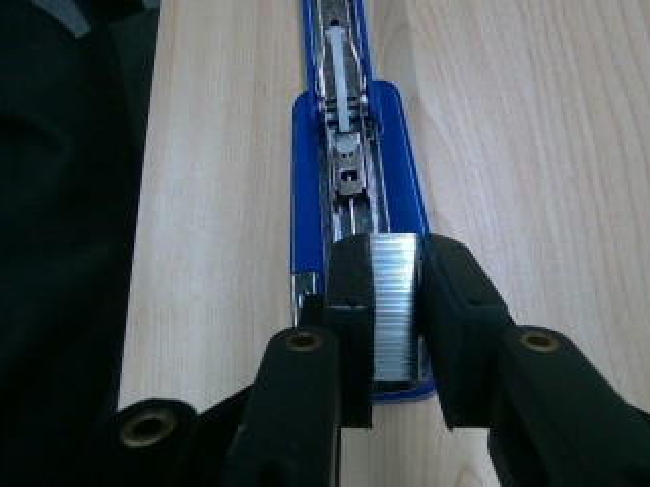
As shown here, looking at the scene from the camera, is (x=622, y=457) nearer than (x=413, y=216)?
Yes

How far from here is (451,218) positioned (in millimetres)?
181

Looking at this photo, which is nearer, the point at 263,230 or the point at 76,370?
the point at 263,230

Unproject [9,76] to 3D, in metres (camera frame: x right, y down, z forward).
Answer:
(-0.168, -0.090, 0.248)

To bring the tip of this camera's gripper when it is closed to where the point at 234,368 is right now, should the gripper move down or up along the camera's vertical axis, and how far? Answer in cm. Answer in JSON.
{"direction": "down", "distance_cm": 4.3}

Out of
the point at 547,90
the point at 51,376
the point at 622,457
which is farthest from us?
the point at 51,376

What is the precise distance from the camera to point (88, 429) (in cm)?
24.8

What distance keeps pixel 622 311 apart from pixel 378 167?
10.8cm

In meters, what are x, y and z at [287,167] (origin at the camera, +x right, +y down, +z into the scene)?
(-0.016, -0.034, 0.201)

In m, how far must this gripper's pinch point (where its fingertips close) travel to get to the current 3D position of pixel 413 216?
0.064

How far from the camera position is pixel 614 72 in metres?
0.188

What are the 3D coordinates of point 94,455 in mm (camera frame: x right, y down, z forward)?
(-27, 25, 54)

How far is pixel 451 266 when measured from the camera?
8.6cm

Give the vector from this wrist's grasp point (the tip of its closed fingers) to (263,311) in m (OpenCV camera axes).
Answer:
(-0.042, 0.021, 0.071)

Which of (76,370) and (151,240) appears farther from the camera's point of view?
(76,370)

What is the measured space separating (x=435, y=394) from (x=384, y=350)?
0.080 metres

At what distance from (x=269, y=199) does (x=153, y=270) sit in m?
0.058

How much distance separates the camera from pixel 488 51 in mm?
202

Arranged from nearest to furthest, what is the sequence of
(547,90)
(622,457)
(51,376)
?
(622,457)
(547,90)
(51,376)

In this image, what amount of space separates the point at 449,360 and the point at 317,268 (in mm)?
97

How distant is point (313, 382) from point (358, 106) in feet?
0.425

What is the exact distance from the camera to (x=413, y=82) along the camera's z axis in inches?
8.00

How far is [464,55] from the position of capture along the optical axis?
0.666 ft

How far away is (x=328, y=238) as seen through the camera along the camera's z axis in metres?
0.163

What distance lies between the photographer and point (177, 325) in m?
0.187

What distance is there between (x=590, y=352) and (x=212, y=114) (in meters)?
0.193

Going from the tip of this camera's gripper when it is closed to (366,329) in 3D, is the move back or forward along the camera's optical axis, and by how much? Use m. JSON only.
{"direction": "back", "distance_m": 0.035}
